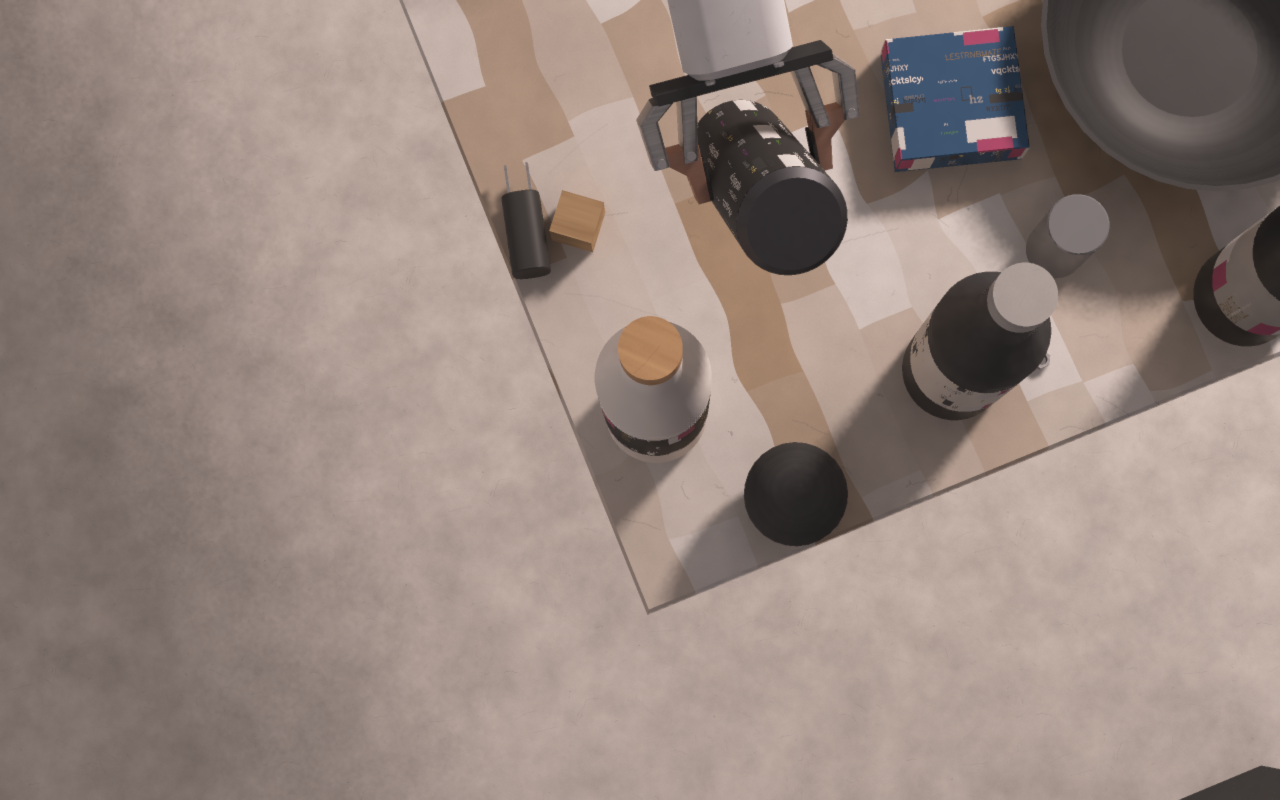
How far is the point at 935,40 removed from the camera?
1.095 m

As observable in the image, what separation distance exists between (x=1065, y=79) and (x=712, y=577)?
353 millimetres

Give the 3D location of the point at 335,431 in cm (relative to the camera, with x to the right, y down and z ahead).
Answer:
(-31.8, 3.3, 196.3)

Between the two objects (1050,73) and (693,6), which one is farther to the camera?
(1050,73)

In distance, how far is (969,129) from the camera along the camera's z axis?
3.567 ft

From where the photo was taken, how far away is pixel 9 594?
1.947 m

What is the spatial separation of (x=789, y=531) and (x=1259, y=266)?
0.285m

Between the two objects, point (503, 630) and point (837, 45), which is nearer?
point (837, 45)

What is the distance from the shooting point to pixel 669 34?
1.127 metres

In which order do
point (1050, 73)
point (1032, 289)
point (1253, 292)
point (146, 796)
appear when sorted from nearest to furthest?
point (1032, 289) < point (1253, 292) < point (1050, 73) < point (146, 796)

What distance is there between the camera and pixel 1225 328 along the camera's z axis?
42.23 inches

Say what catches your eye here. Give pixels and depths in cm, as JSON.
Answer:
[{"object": "bottle", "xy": [654, 389], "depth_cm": 89.7}, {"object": "cylinder", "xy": [1068, 235], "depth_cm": 103.8}]

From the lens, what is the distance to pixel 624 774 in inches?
75.17

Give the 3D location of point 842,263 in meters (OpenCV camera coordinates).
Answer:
(0.119, -0.080, 1.106)

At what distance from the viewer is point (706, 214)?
1112 millimetres

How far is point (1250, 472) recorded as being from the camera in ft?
6.355

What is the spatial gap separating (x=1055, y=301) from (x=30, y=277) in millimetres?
1405

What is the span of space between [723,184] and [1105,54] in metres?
0.332
